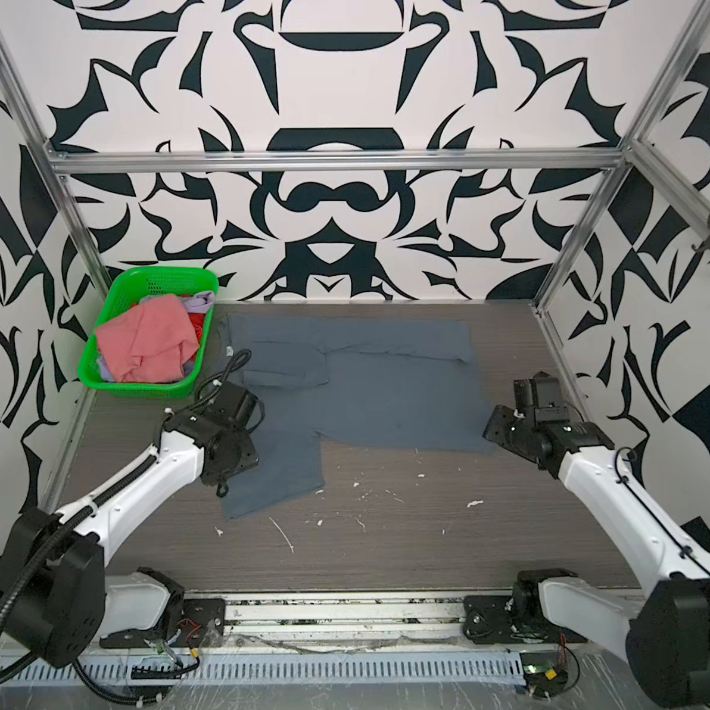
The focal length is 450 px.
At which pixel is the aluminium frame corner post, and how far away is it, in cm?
(553, 284), 120.2 cm
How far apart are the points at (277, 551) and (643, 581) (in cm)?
56.5
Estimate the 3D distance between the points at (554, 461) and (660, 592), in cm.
19.5
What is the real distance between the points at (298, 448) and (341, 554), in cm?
22.8
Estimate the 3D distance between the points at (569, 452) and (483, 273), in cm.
73.6
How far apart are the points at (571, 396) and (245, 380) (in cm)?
77.5
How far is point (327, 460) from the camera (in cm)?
94.7
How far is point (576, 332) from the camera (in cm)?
114.1
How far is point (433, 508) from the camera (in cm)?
88.5
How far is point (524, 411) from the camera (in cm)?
68.0
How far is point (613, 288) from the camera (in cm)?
100.6
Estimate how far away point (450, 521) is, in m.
0.865
